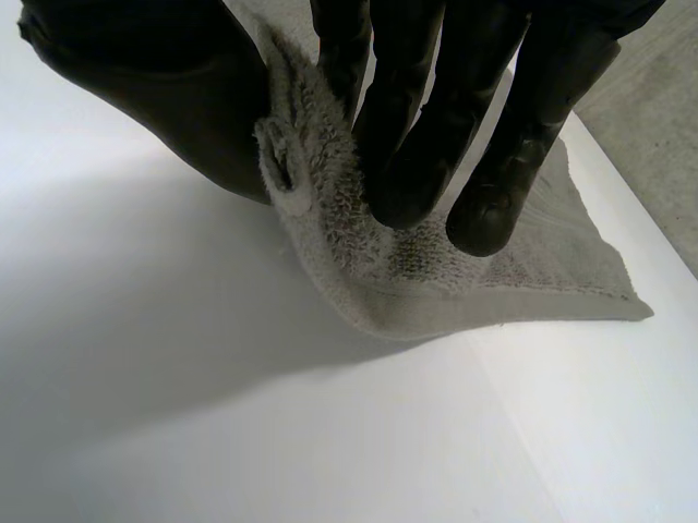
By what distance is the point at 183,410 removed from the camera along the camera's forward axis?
0.12 metres

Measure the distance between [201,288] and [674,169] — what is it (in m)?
0.66

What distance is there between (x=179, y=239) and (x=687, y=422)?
0.36 metres

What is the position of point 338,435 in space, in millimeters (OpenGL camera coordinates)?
(-2, -59, -142)

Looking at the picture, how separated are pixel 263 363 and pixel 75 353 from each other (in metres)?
0.05

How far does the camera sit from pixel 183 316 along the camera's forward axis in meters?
0.14

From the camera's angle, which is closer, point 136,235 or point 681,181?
point 136,235

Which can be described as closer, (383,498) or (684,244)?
(383,498)

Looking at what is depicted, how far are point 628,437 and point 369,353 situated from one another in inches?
7.37

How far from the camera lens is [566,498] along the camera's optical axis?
0.19 metres

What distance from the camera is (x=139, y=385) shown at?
0.398 ft

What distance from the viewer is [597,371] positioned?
0.27 meters

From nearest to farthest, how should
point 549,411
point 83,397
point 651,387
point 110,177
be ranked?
point 83,397 → point 110,177 → point 549,411 → point 651,387

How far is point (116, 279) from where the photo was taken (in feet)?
0.44

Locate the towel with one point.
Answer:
[491,272]

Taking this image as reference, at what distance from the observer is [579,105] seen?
64.1cm

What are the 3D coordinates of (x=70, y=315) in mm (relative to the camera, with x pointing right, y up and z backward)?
(-79, -17, -122)

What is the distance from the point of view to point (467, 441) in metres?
0.17
